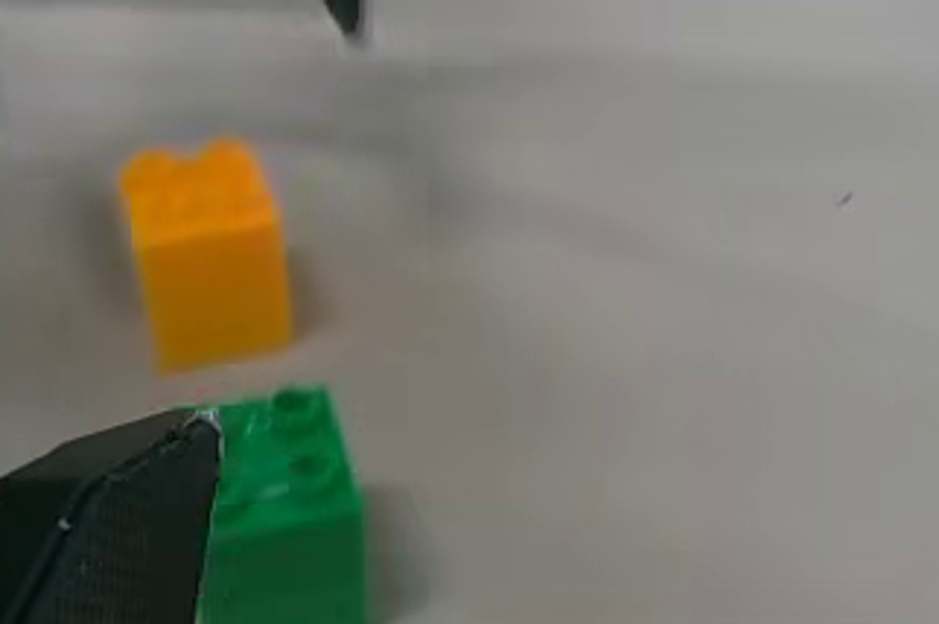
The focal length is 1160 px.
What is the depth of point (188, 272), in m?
0.239
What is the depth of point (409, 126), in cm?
32.2
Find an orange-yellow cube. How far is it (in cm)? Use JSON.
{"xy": [202, 214], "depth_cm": 23.8}
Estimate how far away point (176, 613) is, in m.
0.089
